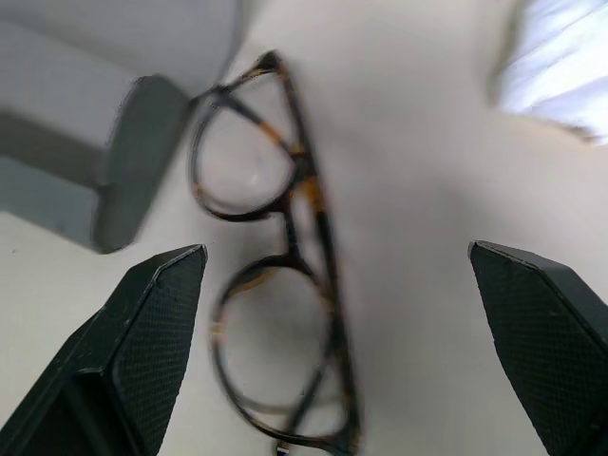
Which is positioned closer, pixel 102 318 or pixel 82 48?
pixel 102 318

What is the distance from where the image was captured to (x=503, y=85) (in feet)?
0.484

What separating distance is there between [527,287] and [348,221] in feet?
0.225

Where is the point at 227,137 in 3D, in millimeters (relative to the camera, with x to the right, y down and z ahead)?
(-28, -35, 145)

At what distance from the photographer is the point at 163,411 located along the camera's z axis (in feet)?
0.235

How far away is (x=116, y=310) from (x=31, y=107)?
126 mm

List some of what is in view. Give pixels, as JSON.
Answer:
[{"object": "glasses", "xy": [276, 286]}]

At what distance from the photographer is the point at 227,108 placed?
0.483 feet

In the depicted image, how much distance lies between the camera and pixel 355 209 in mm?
137

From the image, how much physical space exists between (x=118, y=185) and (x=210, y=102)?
0.052m

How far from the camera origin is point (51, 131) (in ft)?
0.470

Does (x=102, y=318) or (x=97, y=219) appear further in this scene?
(x=97, y=219)

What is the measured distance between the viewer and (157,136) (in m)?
0.132

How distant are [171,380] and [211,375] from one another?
0.164 feet

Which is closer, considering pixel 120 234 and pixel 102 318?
pixel 102 318

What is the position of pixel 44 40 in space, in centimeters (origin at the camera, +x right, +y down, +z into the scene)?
(-10.6, -7.8, 15.4)

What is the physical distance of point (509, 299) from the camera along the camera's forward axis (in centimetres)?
8.2

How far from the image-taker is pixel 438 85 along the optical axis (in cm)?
14.8
